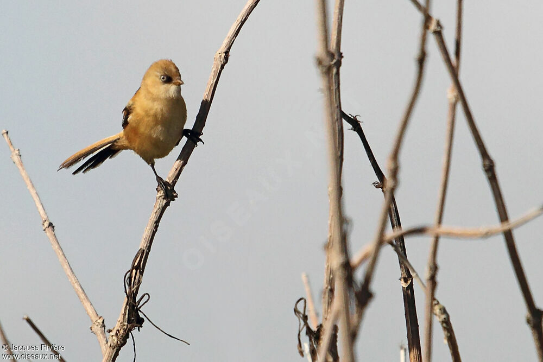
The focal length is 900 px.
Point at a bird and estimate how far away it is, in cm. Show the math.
Location: (145, 124)
Opposite edges: (74, 174), (182, 81)
Apparent size = √((182 - 74)² + (174 - 81)²) = 143 px
Physical size ≈ 10.5 cm
Distance from the camera = focal length × physical size / apparent size = 900 × 10.5 / 143 = 66.1 cm
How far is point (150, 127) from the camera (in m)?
0.654
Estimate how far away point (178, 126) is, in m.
0.647
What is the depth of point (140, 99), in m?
0.668
